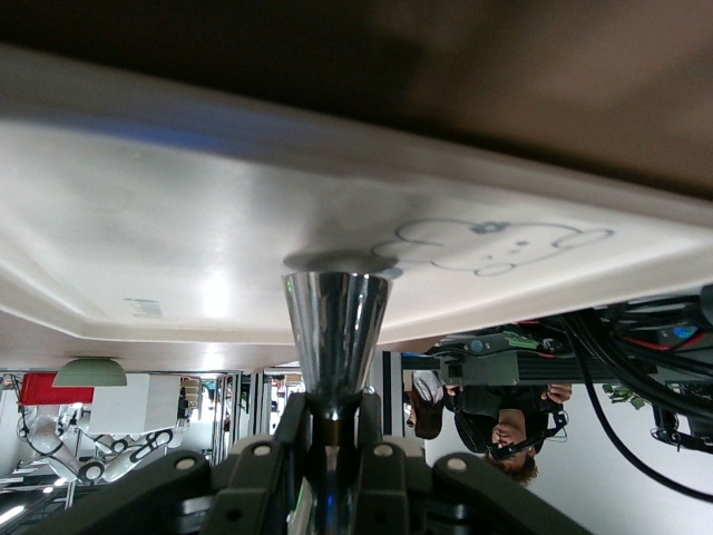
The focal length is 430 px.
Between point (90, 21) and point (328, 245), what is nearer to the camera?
point (90, 21)

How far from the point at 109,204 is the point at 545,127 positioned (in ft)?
0.301

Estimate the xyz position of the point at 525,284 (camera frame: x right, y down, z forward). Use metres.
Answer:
(0.073, 0.006, 0.190)

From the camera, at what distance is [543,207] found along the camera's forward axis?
0.100 m

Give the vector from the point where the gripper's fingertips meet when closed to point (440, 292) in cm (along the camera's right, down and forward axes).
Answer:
(4.9, -5.2, 4.5)

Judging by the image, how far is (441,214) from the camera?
0.108m

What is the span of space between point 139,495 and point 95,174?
0.072m

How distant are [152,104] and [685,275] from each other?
158 millimetres

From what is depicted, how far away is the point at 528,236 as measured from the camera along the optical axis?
127 mm

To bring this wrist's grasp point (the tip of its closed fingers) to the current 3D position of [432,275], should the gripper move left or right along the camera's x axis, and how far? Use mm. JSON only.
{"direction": "right", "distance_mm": 40}

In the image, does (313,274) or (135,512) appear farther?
(313,274)

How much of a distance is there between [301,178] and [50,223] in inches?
2.91

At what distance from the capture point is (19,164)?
77 millimetres

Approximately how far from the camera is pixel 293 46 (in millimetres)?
61

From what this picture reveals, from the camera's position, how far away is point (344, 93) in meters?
0.071

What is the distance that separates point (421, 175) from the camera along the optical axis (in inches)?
3.13

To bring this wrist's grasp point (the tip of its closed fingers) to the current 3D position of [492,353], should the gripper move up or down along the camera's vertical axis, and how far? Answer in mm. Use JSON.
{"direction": "down", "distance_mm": 25}

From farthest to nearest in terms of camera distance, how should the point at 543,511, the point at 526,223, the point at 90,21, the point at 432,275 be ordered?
the point at 432,275
the point at 526,223
the point at 543,511
the point at 90,21

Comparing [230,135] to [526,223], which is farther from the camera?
[526,223]

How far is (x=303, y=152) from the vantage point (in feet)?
0.230

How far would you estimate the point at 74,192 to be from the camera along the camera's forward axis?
0.088 meters

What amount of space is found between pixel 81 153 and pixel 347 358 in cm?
9.2

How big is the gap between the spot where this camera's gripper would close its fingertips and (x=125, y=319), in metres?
0.195

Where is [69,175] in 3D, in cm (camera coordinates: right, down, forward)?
(-5.4, -1.8, 8.0)

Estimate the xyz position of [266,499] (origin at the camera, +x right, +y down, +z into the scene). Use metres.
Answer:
(-0.020, 0.048, 0.091)

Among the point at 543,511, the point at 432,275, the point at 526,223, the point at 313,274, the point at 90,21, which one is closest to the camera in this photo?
the point at 90,21
